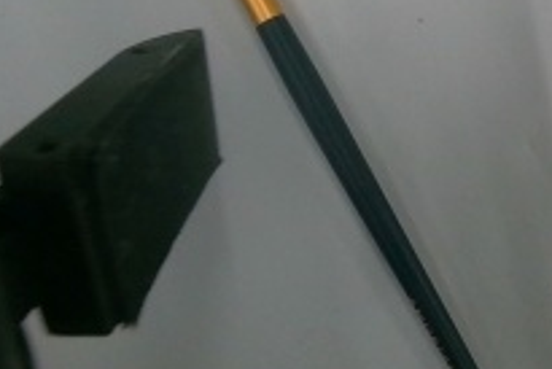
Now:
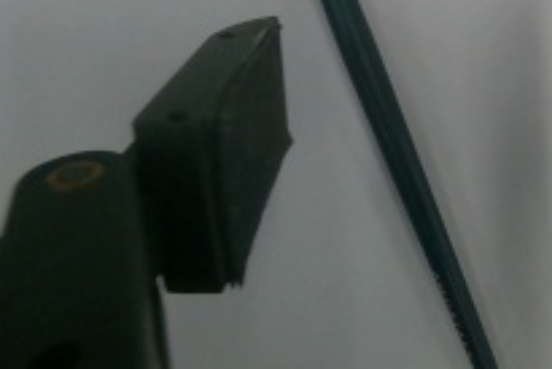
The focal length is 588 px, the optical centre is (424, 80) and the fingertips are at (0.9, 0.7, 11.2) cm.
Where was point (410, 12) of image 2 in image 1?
[355, 49]
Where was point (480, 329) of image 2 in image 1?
[470, 361]
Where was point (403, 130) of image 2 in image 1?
[360, 161]
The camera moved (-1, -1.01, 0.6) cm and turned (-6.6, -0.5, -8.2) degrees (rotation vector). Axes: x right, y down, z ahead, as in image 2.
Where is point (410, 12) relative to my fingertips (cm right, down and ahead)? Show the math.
Same point in image 1: (355, 49)
Lens distortion: small
With the camera's turn undone = (355, 49) rotated by (6.6, 0.5, 8.2) degrees = (369, -29)
Parallax in x = 369 - 410 = -41 px
Pixels from centre = 369 - 424 = -55 px
Depth = (focal length * move right - pixels from centre * move ahead) / parallax = (588 * (-1) - (-55) * 0.6) / (-41) = (-588 - (-33)) / (-41) = -555 / (-41) = 13.5 cm
Right of the camera = (x - centre x) * depth / focal length = (410 - 424) * 13.5 / 588 = -0.3 cm
Down from the camera = (y - centre y) * depth / focal length = (12 - 80) * 13.5 / 588 = -1.6 cm
Offset = (right, down, depth) - fingertips = (-0.3, -1.6, 13.5) - (0.9, 0.7, 11.2) = (-1.2, -2.3, 2.3) cm
Would closing now pinch that exact spot? no
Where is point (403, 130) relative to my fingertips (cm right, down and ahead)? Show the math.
Same point in image 1: (360, 161)
Lens distortion: small
With the camera's turn undone = (360, 161) rotated by (6.6, 0.5, 8.2) degrees = (360, 83)
Parallax in y = 83 - 130 = -47 px
Pixels from centre = 83 - 80 = 3 px
Depth = (focal length * move down - pixels from centre * move ahead) / parallax = (588 * (-1.01) - 3 * 0.6) / (-47) = (-593.88 - 1.8) / (-47) = -595.68 / (-47) = 12.7 cm
Right of the camera = (x - centre x) * depth / focal length = (403 - 424) * 12.7 / 588 = -0.5 cm
Down from the camera = (y - centre y) * depth / focal length = (130 - 80) * 12.7 / 588 = 1.1 cm
Offset = (right, down, depth) - fingertips = (-0.5, 1.1, 12.7) - (0.9, 0.7, 11.2) = (-1.4, 0.4, 1.5) cm
Would closing now pinch that exact spot? maybe
